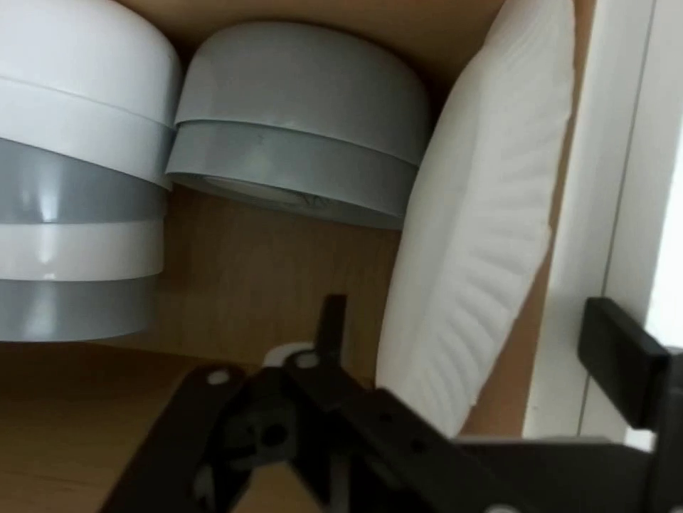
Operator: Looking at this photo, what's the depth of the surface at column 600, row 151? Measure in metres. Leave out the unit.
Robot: 0.161
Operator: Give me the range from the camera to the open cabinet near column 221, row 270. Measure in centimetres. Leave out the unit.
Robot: 49.6
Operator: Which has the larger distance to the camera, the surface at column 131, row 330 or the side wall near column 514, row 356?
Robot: surface at column 131, row 330
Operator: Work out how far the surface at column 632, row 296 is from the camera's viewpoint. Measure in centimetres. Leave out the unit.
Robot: 14.9
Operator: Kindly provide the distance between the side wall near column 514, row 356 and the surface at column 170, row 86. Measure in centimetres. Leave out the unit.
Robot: 28.7
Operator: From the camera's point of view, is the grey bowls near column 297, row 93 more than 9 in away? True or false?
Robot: True
